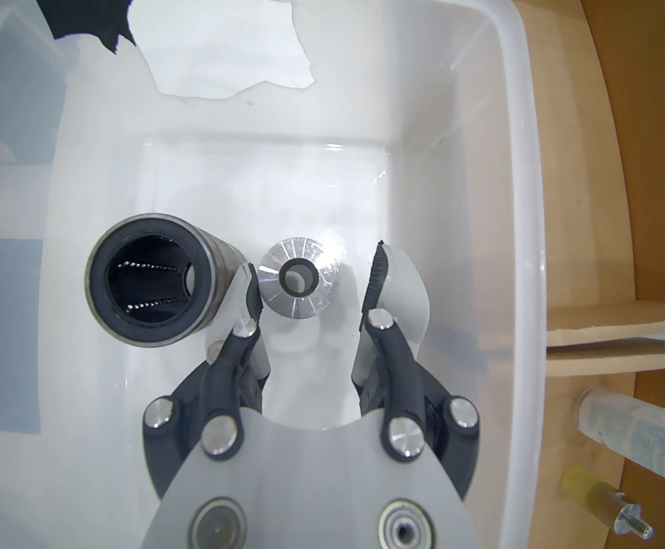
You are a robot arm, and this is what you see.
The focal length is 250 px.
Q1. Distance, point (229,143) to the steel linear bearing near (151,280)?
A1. around 4.1 inches

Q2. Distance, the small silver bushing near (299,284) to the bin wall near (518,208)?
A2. around 3.4 inches

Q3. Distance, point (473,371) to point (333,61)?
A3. around 5.7 inches

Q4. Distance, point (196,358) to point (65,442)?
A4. around 3.2 inches

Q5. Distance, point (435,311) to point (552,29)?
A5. around 11.2 inches

